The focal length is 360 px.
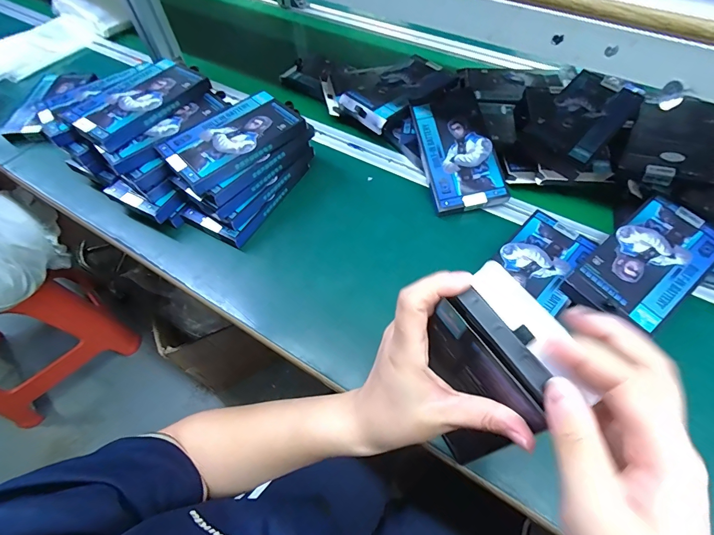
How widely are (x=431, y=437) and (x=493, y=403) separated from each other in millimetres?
49

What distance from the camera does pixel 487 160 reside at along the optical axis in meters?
0.468

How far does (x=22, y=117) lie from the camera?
22.84 inches

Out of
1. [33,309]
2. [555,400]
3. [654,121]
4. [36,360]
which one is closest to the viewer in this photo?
[555,400]

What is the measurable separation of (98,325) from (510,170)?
1.156m

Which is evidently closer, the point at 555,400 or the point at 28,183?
the point at 555,400

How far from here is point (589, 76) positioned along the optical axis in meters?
0.507

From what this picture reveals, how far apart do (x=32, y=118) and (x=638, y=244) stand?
89.4 centimetres

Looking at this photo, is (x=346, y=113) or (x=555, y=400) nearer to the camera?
(x=555, y=400)

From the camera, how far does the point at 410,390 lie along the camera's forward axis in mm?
230

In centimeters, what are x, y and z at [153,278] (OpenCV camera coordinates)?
(-47.1, 2.5, 82.2)

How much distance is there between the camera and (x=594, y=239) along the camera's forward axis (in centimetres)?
43.4

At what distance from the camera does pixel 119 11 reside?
723mm

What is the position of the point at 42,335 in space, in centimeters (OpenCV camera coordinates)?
(-103.4, 22.4, 116.8)

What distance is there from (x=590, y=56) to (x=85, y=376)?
1358 millimetres

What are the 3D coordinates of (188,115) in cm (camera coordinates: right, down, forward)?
(-21.8, -19.7, 46.0)

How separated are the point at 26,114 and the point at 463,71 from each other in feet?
2.385

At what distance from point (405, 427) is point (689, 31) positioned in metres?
0.371

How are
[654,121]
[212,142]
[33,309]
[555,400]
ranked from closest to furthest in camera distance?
[555,400], [212,142], [654,121], [33,309]

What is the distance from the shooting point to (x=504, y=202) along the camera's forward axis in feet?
1.509

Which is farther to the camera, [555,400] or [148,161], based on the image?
[148,161]

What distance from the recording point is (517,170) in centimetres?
48.2

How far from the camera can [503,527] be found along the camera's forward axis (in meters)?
0.496
